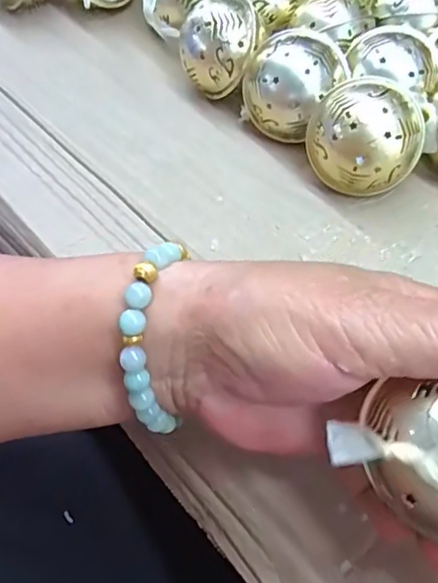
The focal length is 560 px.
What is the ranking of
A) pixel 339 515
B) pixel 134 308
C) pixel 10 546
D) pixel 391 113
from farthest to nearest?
1. pixel 10 546
2. pixel 391 113
3. pixel 339 515
4. pixel 134 308

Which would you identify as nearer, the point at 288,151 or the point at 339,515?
the point at 339,515

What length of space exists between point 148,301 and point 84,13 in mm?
328

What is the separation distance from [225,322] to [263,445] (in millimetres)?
55

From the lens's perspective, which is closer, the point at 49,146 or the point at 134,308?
the point at 134,308

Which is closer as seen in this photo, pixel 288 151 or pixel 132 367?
pixel 132 367

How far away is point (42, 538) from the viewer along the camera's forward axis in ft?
1.057

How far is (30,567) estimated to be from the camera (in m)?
0.320

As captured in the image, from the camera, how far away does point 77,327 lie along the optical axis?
0.201m

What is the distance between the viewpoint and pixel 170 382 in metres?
0.203

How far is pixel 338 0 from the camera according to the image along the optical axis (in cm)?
34.8

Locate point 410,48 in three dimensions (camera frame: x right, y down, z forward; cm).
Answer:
(10.8, -13.7, 31.8)

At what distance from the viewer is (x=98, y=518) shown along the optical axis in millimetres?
332

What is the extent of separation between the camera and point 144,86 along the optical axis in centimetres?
37.0

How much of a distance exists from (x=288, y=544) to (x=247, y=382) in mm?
92

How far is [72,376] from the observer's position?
0.210 m

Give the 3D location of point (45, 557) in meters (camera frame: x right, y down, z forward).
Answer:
(-0.100, 0.154, 0.323)

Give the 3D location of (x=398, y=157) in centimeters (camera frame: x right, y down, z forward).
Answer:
(9.4, -7.0, 29.6)

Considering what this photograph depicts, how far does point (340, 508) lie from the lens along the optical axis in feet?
0.749

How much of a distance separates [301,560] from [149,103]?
278mm

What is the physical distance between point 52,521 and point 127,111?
0.254 metres

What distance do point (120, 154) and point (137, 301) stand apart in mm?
181

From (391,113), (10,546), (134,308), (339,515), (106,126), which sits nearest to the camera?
(134,308)
